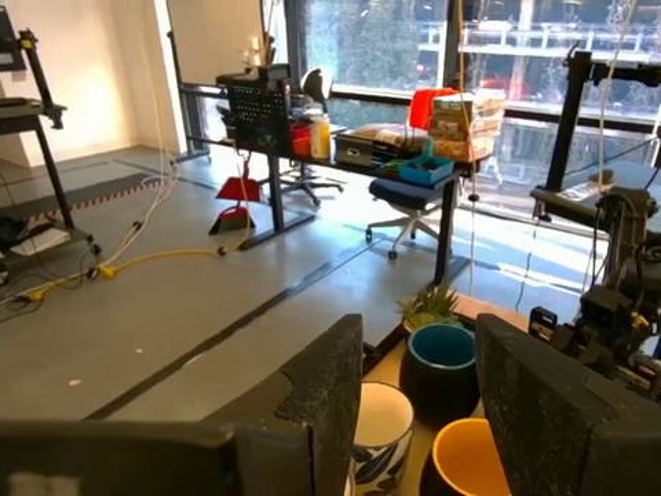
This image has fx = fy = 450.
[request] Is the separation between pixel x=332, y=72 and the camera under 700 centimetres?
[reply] Yes.
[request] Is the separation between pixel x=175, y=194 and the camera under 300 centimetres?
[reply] No.
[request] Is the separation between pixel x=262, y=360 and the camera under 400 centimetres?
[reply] Yes.
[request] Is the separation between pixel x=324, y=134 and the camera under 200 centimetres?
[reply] No.
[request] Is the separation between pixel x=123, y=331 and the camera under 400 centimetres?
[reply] Yes.
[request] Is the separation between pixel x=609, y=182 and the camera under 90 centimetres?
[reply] No.
